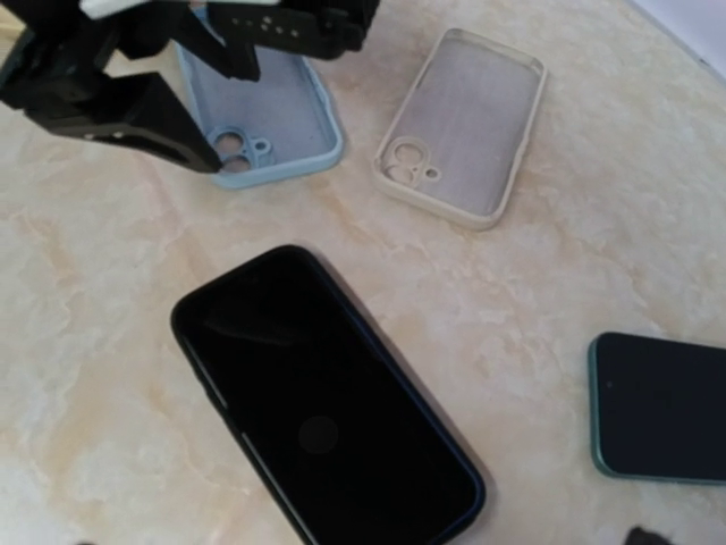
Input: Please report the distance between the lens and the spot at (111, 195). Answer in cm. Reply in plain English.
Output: The estimated depth of the spot at (111, 195) from the camera is 29.6 cm.
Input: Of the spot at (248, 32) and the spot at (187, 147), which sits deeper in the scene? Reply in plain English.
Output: From the camera's viewpoint, the farther of the spot at (248, 32) and the spot at (187, 147) is the spot at (187, 147).
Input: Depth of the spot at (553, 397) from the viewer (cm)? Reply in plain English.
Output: The camera sees the spot at (553, 397) at a depth of 26.3 cm.
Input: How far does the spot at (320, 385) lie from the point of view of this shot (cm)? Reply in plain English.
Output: Measured from the camera, the spot at (320, 385) is 24.7 cm away.
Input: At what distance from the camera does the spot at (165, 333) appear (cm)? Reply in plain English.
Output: From the viewpoint of this photo, the spot at (165, 333) is 26.2 cm away.
